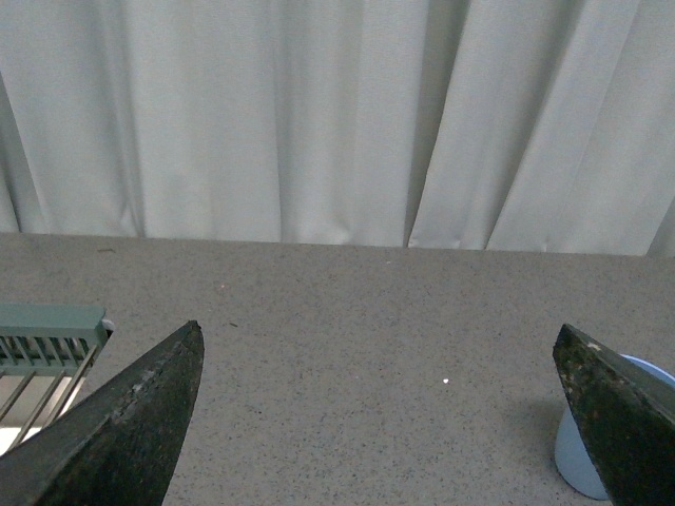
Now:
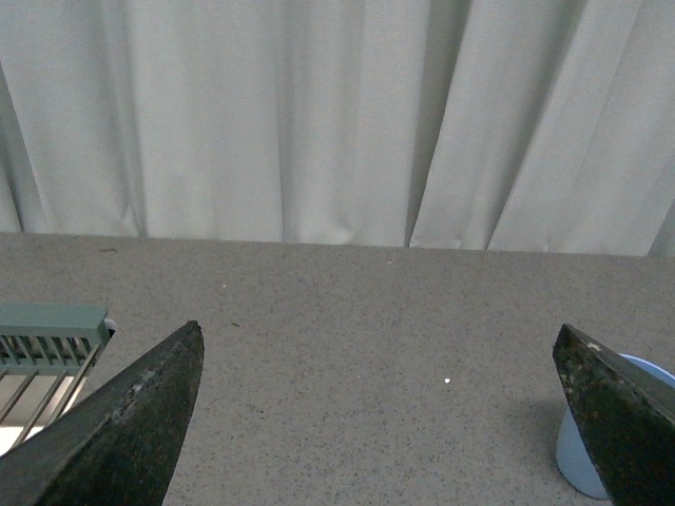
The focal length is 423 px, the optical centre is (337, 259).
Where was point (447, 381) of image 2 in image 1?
[446, 381]
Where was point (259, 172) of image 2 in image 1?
[258, 172]
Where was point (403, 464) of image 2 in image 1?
[401, 464]
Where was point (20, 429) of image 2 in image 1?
[18, 429]
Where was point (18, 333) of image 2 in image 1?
[16, 334]
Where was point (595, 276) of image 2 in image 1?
[594, 276]
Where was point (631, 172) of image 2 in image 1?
[629, 172]
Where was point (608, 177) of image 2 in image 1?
[606, 177]
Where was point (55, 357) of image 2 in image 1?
[53, 358]
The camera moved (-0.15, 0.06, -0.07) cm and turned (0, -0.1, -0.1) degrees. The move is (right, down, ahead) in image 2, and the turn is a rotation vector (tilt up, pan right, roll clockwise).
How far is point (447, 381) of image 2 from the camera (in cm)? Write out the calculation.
Match in image 1: (446, 381)
Lens distortion: small
With the camera's turn undone = (446, 381) rotated by (0, 0.1, 0.1) degrees = (447, 381)
Shift in x = 447 − 447 = 0 px, too small to triangulate
Estimated depth ≈ 44.9 cm
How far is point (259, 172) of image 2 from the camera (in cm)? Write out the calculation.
Match in image 1: (258, 172)
Lens distortion: small
With the camera's turn undone = (258, 172) rotated by (0, 0.1, 0.1) degrees = (259, 172)
Shift in x = 259 − 259 = 0 px, too small to triangulate
Estimated depth ≈ 59.0 cm
